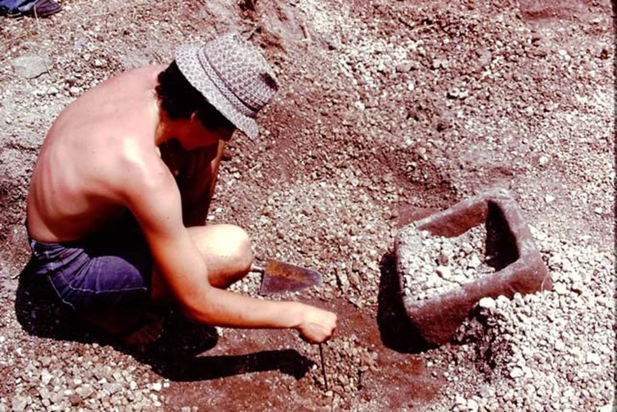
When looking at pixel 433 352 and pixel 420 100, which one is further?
pixel 420 100

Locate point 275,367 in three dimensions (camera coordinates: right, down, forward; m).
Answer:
(-0.13, 0.62, 2.56)

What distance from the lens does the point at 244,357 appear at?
261cm

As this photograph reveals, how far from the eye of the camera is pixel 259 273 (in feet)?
9.40

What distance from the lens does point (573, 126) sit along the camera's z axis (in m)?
3.17

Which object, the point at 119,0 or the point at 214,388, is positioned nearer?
the point at 214,388

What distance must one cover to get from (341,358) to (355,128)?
119cm

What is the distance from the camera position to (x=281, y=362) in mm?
2578

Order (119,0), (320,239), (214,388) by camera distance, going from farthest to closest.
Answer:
(119,0) → (320,239) → (214,388)

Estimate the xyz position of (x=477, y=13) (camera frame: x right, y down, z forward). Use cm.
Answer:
(96, -109, 377)

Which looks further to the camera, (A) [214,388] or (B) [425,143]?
(B) [425,143]

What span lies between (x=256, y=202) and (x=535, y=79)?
1.53 meters

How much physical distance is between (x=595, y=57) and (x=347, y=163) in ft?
4.85

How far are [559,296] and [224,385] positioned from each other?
4.21 ft

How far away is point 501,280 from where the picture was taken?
238 cm

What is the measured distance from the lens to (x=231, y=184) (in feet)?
10.4

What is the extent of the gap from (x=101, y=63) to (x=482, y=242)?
6.64 ft

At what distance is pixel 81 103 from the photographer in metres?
2.20

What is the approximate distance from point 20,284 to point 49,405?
581 mm

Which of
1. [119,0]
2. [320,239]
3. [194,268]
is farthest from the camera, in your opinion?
[119,0]

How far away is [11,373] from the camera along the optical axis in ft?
7.97

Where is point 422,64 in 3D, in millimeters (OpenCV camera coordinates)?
(611, -754, 3562)

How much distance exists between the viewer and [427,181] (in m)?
3.12
